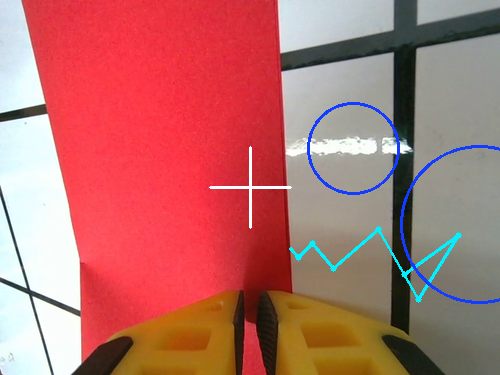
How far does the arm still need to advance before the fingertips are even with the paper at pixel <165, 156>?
Something like 24 millimeters.
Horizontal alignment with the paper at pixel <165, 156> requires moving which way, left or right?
Going by the photo, left.
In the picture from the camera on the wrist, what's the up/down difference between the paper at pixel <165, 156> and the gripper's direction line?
Offset is 39 millimeters up.
